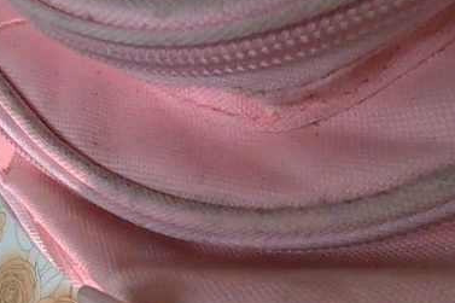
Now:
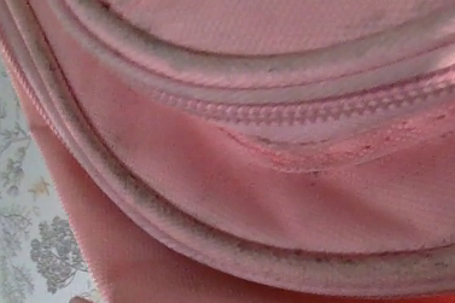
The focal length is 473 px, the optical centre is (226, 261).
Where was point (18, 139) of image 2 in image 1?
out of view
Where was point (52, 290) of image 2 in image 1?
out of view
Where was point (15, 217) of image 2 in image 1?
out of view
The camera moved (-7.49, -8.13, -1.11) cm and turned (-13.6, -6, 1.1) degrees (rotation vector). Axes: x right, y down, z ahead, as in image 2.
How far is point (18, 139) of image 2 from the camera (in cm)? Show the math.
Match in image 1: out of view, so can't triangulate
Depth ≈ 35.4 cm
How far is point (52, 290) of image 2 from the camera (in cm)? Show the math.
Match in image 1: out of view, so can't triangulate
Depth ≈ 32.5 cm
